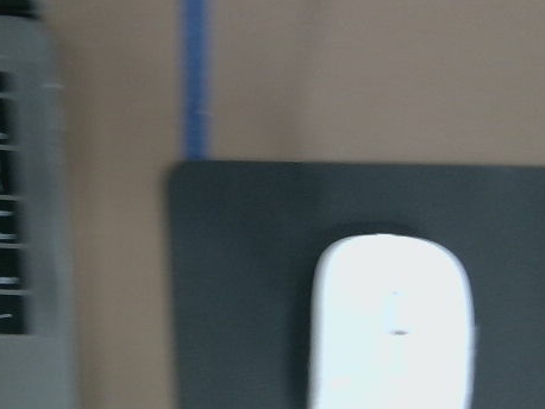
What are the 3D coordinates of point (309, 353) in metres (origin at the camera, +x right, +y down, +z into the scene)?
(0.017, 0.069, 0.254)

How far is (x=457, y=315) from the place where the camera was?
251mm

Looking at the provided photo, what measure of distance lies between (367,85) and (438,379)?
0.447 ft

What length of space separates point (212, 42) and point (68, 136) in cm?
7.1

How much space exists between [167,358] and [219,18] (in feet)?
0.496

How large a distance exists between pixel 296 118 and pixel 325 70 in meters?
0.023

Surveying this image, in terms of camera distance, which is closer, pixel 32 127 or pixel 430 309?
pixel 32 127

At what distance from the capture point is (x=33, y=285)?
0.229 meters

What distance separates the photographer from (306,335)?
0.253 meters

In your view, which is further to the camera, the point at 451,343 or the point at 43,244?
the point at 451,343

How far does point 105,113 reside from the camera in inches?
8.93

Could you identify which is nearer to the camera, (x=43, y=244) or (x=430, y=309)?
(x=43, y=244)

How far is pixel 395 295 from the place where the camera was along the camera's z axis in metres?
0.246

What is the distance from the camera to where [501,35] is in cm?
23.7

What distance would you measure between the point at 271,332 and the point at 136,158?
0.325 feet

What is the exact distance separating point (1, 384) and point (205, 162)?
0.440 feet

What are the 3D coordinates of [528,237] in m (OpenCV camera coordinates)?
(0.114, 0.015, 0.253)

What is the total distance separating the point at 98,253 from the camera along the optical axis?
237 millimetres

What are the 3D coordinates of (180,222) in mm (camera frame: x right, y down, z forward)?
(-40, 8, 239)

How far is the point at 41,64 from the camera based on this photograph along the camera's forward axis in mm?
216

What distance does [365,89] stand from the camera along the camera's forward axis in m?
0.236
